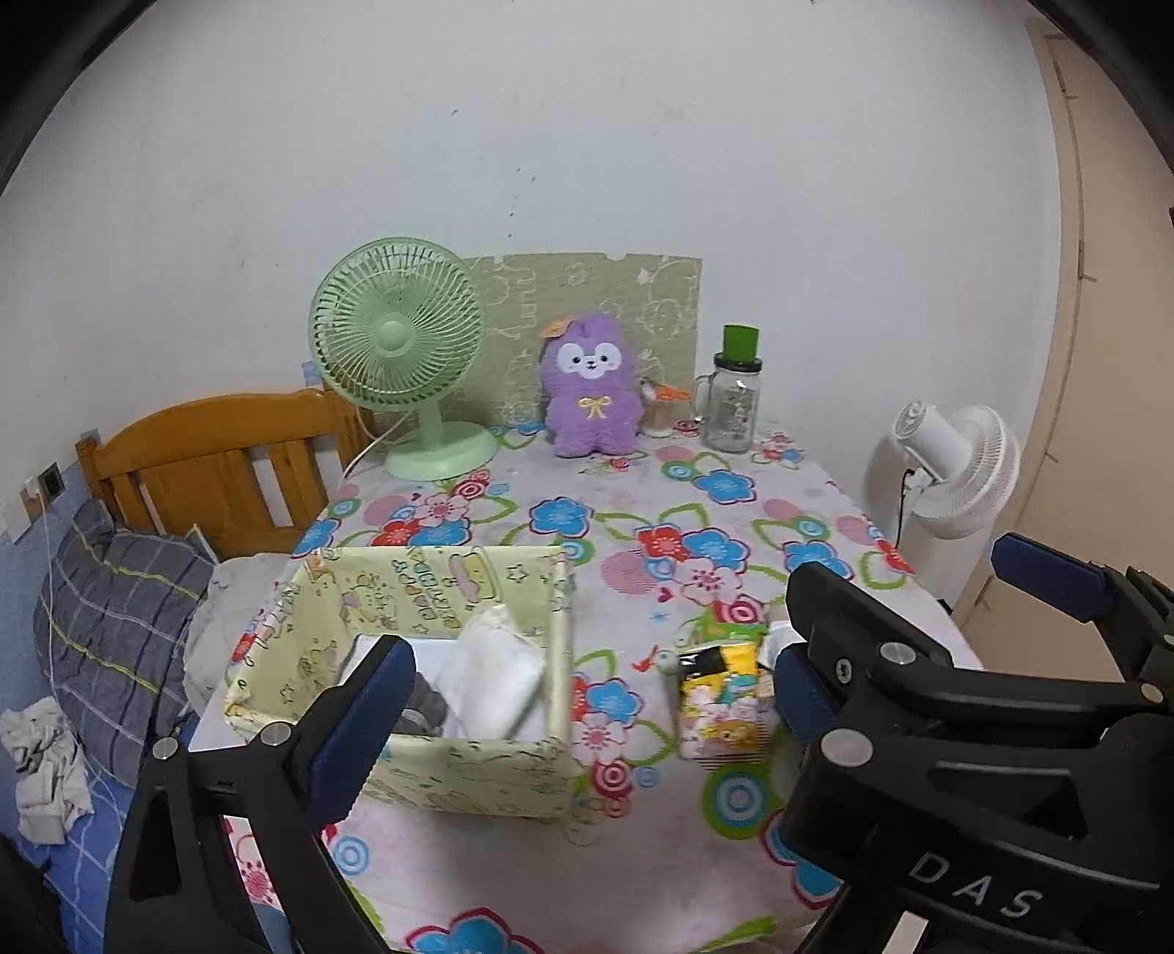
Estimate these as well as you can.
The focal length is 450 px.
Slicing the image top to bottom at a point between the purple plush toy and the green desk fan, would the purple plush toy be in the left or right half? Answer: right
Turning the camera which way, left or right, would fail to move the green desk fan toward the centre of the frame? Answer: right
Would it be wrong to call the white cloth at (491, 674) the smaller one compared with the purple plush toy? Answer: no
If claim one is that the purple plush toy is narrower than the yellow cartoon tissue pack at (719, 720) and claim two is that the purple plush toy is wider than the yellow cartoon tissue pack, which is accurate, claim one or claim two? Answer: claim two
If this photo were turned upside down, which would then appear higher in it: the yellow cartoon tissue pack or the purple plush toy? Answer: the yellow cartoon tissue pack
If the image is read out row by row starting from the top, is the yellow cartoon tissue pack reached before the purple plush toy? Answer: no
